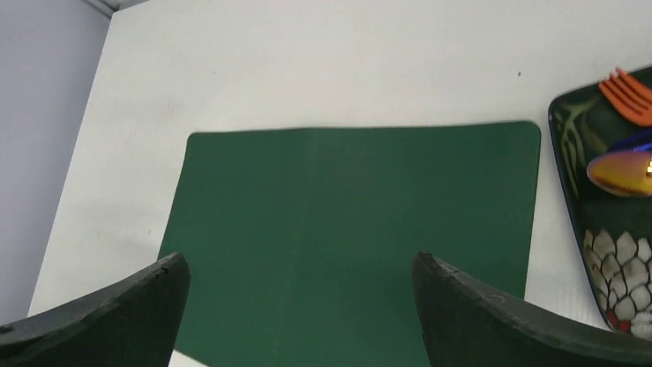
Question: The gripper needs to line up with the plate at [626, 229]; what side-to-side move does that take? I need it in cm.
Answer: 23.7 cm right or so.

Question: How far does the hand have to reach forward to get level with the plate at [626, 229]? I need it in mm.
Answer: Approx. 86 mm.

